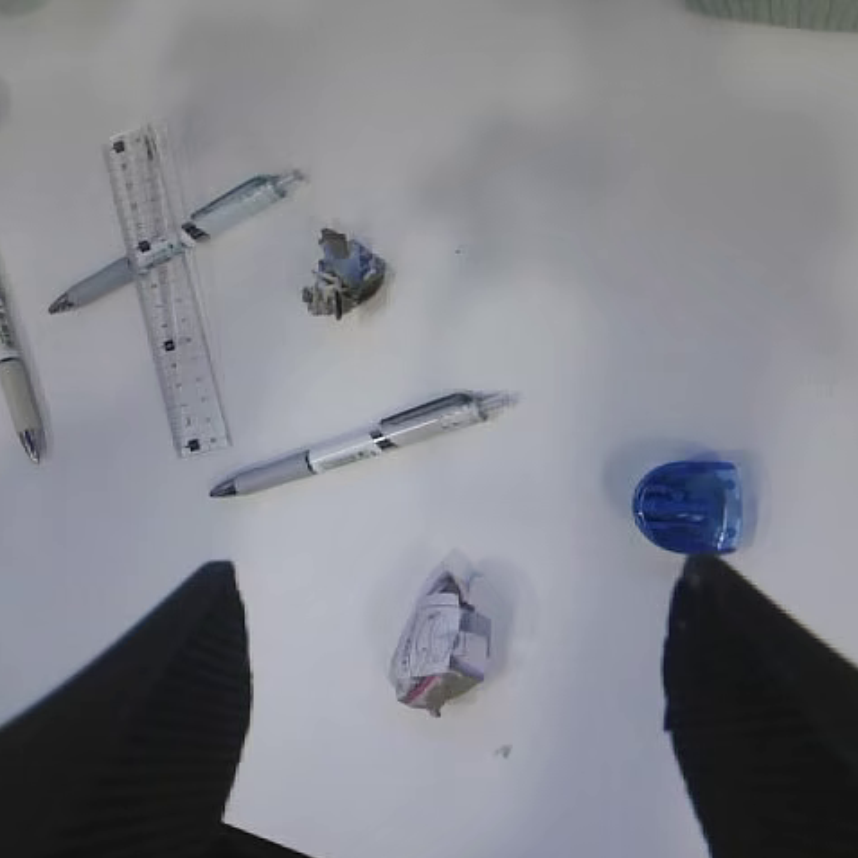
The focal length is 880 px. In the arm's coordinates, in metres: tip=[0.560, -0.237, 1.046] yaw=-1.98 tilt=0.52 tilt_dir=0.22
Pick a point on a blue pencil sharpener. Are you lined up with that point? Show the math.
Blue pencil sharpener: at (693, 504)
Where the gripper would land: (635, 447)
Gap right in the picture ≈ 0.024 m
Gap up in the picture ≈ -0.020 m
Picture right, in the arm's axes = (cos(yaw), sin(yaw)) = (cos(-1.98), sin(-1.98)) = (-0.398, -0.917)
Picture up, in the arm's axes = (-sin(yaw), cos(yaw)) = (0.917, -0.398)
Move = gap right × picture right + gap up × picture up = 0.024 × (-0.398, -0.917) + (-0.020) × (0.917, -0.398) = (-0.028, -0.014) m
Goal = tip + move = (0.560, -0.237) + (-0.028, -0.014) = (0.532, -0.251) m
Length of the move = √((-0.028)² + (-0.014)²) = 0.031 m
Lined up (within 0.02 m)? 0.031 ≥ 0.02, so no
